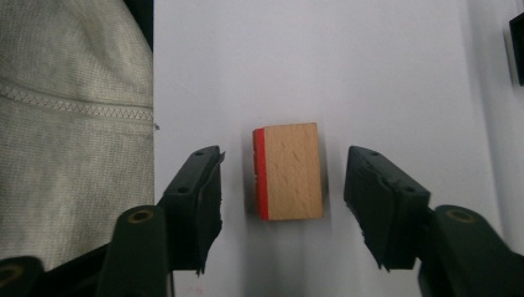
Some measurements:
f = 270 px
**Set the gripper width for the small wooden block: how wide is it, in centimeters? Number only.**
2.5

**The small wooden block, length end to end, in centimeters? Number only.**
3.5

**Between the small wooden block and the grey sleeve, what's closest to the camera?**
small wooden block

